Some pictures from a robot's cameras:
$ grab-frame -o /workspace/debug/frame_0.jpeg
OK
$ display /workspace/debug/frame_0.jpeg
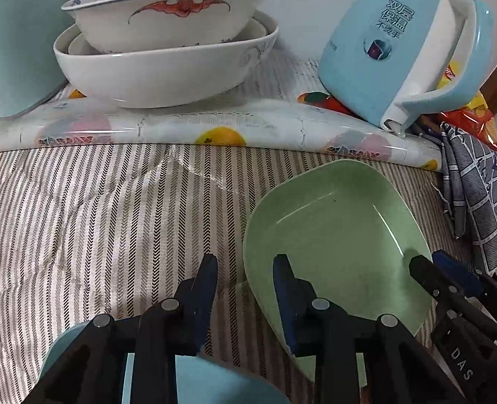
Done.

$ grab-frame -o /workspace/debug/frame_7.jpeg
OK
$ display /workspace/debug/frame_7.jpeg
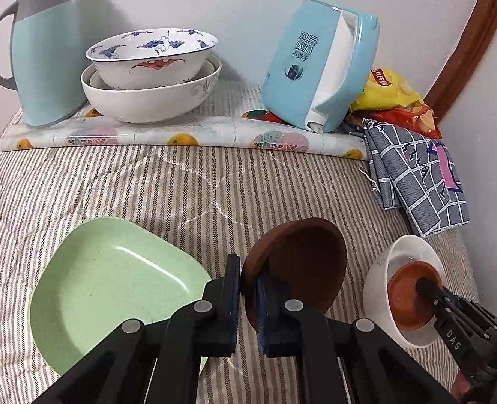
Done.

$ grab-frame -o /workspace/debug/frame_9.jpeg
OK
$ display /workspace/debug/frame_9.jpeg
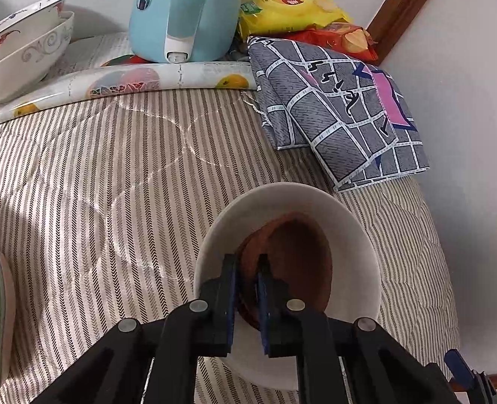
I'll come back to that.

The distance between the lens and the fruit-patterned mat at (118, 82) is 18 cm.
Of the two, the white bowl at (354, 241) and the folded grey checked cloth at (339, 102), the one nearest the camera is the white bowl.
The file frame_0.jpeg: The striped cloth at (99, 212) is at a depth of 13 cm.
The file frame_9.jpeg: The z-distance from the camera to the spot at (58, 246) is 13 cm.
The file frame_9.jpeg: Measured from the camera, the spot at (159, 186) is 18 cm away.
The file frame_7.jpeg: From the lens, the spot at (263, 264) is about 10 cm away.
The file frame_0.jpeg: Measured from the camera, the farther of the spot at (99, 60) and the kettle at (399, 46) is the kettle at (399, 46).
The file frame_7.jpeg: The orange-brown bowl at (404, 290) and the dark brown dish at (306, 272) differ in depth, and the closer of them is the dark brown dish.
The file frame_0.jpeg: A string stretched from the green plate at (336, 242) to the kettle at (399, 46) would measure 19 cm.
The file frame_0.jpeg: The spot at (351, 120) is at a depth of 19 cm.
